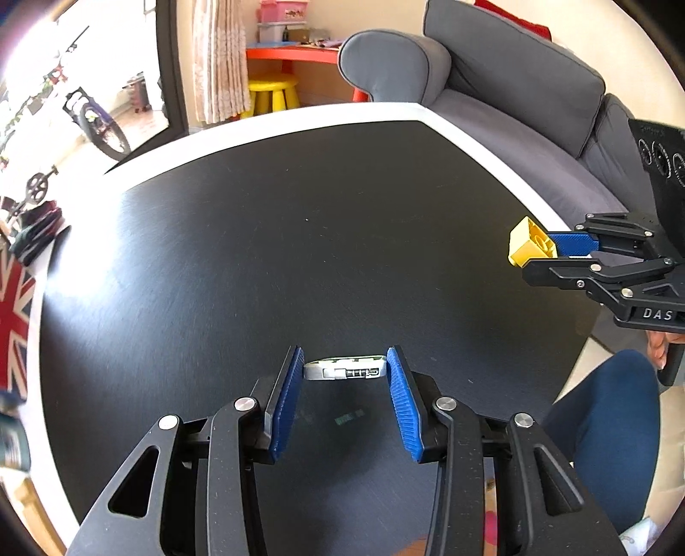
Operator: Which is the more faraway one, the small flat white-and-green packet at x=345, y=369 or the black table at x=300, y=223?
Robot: The black table.
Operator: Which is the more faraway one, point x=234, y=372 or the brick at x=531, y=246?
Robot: Point x=234, y=372.
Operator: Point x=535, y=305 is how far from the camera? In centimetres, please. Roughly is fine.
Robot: Approx. 22 centimetres.
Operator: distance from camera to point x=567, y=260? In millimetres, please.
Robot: Approx. 110 millimetres.
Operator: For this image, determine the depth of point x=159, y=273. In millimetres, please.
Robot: Approx. 186 millimetres.
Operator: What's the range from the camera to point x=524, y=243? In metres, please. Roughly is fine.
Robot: Approx. 0.13 metres.
